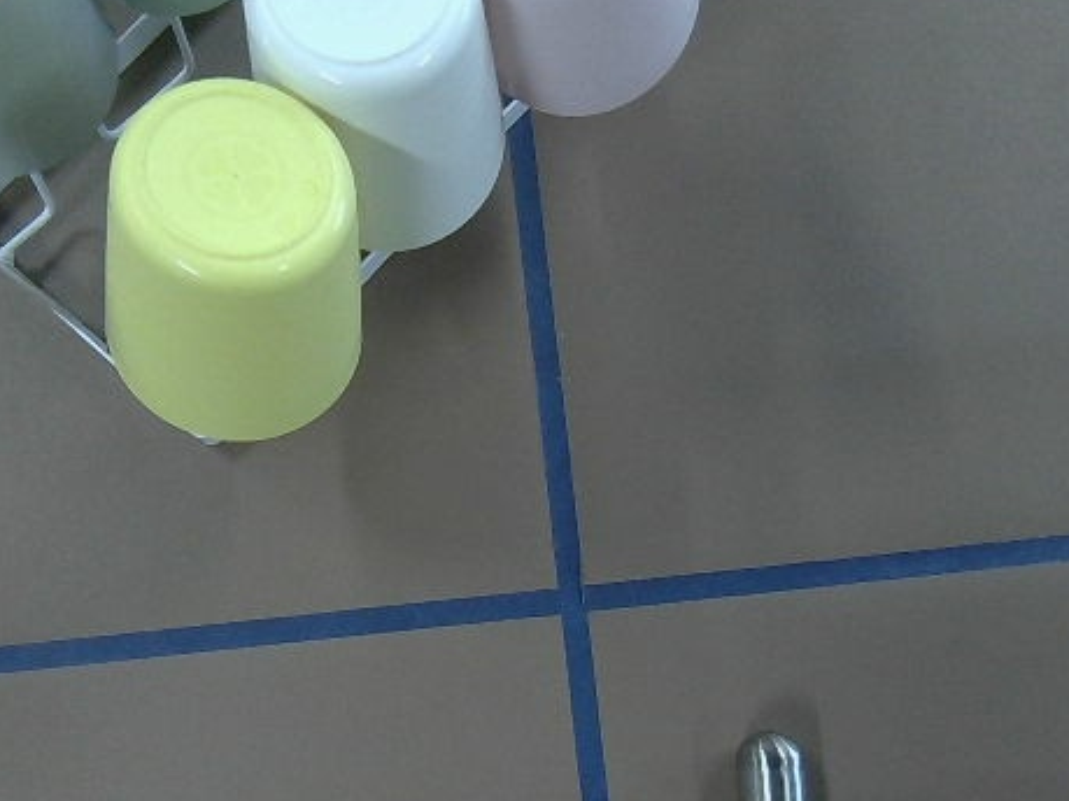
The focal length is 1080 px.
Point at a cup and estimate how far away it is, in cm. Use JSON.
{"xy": [231, 231], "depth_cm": 25.2}
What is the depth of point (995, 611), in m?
0.404
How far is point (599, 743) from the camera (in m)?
0.398
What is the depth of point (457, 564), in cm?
40.4
